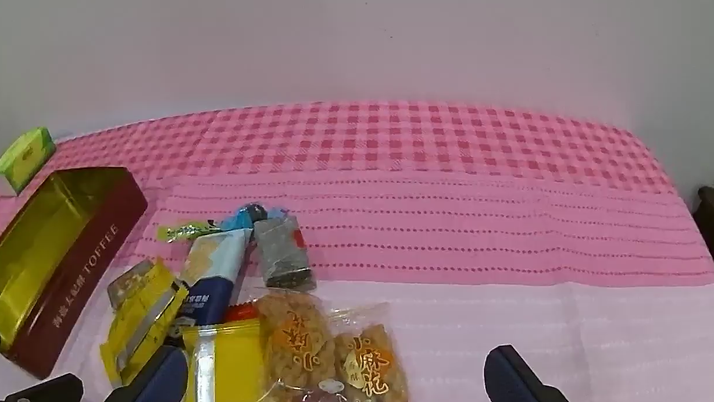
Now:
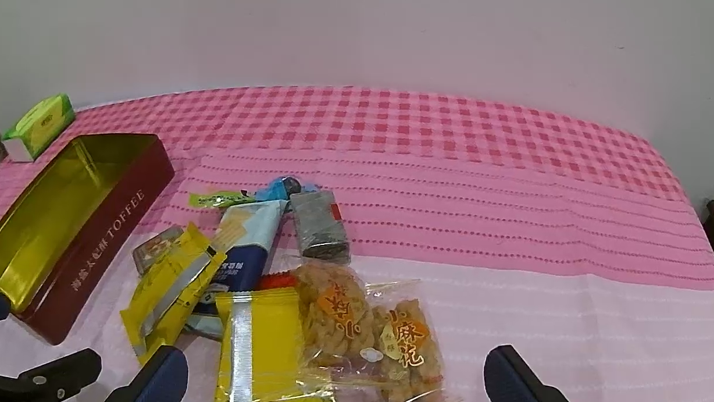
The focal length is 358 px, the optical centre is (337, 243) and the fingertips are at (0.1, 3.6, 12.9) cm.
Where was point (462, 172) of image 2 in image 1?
[433, 184]
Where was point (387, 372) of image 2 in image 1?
out of view
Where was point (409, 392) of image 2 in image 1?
out of view
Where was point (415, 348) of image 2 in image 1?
[380, 375]
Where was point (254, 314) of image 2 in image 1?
[217, 348]
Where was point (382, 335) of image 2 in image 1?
[345, 364]
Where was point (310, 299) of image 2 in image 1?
[269, 331]
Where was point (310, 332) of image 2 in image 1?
[269, 365]
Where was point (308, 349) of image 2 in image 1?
[268, 382]
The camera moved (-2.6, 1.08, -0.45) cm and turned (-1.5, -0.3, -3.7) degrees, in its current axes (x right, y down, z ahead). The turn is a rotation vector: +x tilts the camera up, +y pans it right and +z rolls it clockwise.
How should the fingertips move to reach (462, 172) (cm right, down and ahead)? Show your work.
Same point in image 1: (433, 184)
Lens distortion: too large to triangulate
Depth by eye ≈ 33.4 cm
Right of the camera ≈ 12.4 cm
Down from the camera ≈ -7.0 cm
From the fingertips = (right, down, depth) − fingertips = (12.4, -7.0, 33.4) − (0.1, 3.6, 12.9) = (12.3, -10.6, 20.5) cm
Would closing now pinch that exact spot? no
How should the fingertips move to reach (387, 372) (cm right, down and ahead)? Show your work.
Same point in image 1: out of view, so can't triangulate
Depth by eye ≈ 19.7 cm
Right of the camera ≈ 2.9 cm
Down from the camera ≈ 7.5 cm
From the fingertips = (right, down, depth) − fingertips = (2.9, 7.5, 19.7) − (0.1, 3.6, 12.9) = (2.8, 3.9, 6.8) cm
Would closing now pinch that exact spot? no
